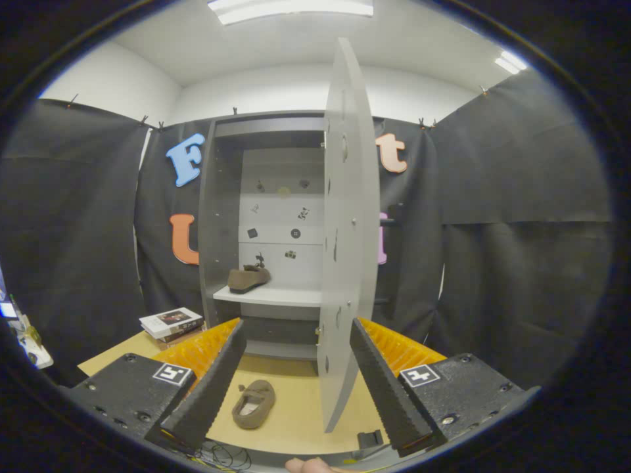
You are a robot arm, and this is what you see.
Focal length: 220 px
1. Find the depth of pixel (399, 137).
It's about 47.9 inches away.
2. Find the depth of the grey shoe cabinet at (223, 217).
It's about 28.3 inches away.
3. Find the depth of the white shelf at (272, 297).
It's about 25.9 inches away.
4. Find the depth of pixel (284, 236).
It's about 34.9 inches away.
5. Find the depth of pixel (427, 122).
It's about 47.7 inches away.
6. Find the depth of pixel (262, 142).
It's about 30.1 inches away.
